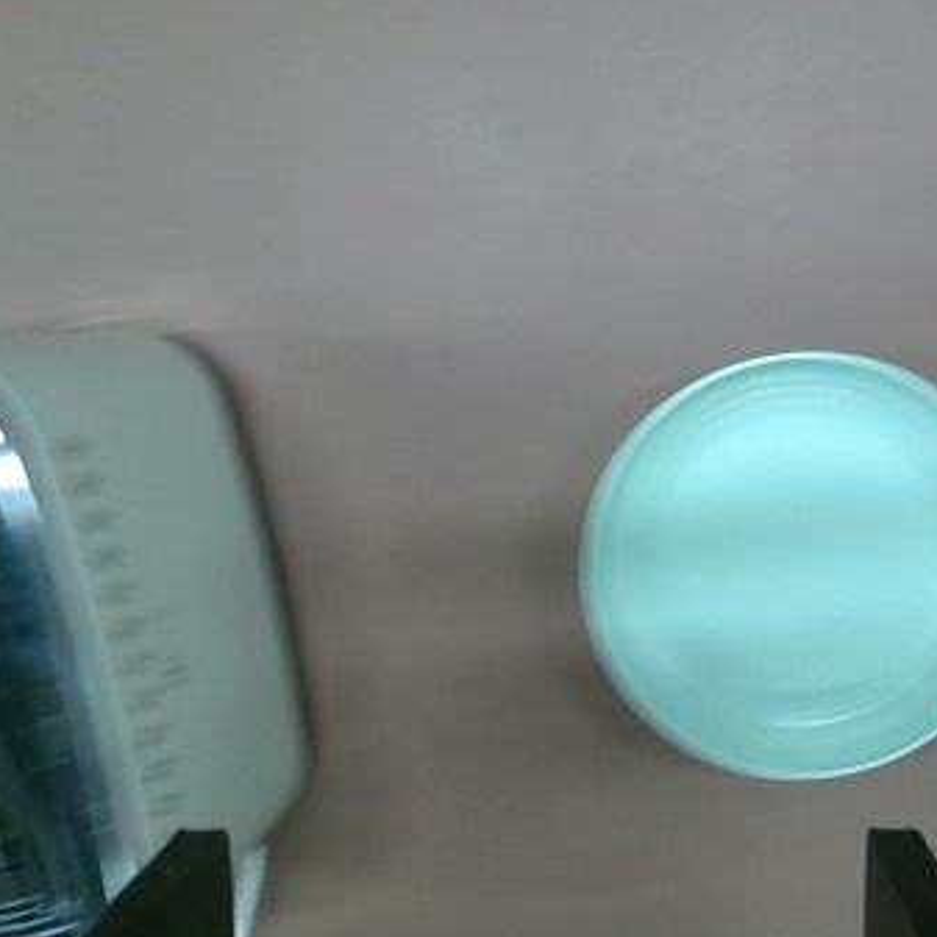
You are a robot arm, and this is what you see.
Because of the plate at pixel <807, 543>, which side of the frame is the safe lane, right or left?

Left

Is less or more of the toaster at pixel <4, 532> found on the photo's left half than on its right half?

More

